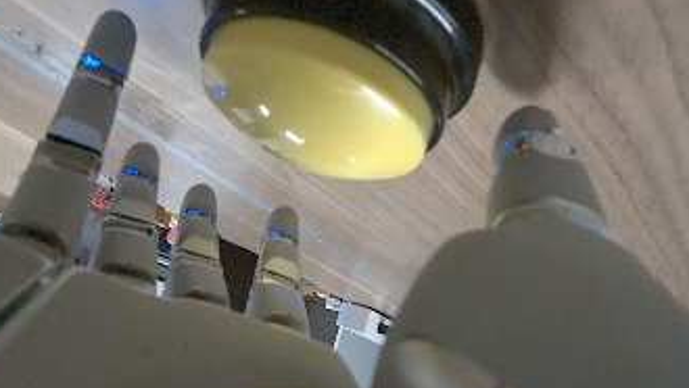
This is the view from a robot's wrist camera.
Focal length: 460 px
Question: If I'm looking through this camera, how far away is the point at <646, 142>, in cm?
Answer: 15.8

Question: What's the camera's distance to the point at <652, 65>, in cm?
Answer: 12.7

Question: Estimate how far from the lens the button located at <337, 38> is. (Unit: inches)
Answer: 4.2

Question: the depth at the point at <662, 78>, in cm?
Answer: 13.1

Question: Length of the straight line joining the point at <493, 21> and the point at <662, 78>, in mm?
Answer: 45

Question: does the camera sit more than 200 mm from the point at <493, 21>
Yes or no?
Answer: No.

